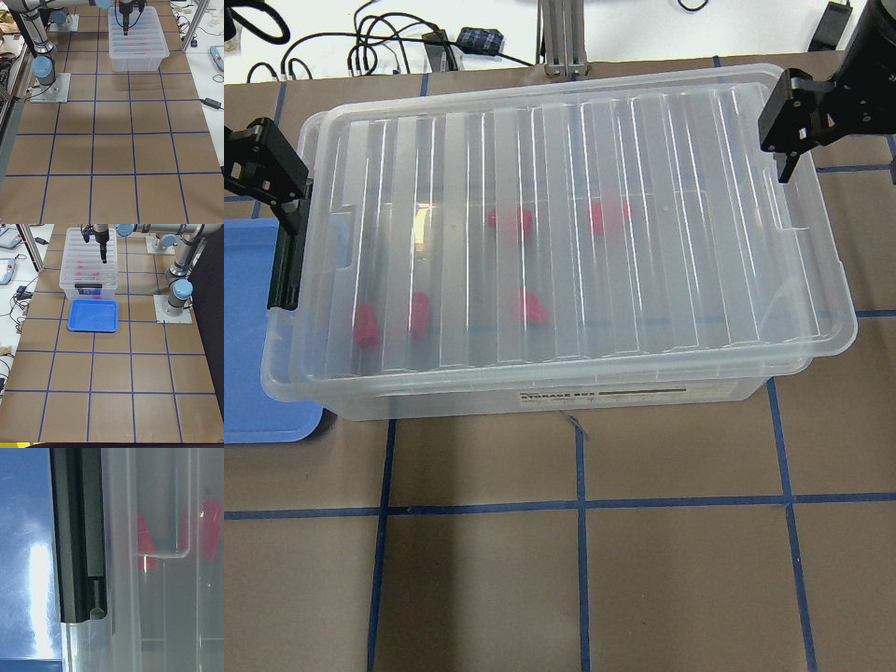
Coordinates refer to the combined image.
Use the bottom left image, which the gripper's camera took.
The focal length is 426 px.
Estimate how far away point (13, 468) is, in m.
0.43
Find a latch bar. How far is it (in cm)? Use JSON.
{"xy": [76, 511], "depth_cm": 27.6}
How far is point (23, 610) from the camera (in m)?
0.47
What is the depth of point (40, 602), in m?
0.46
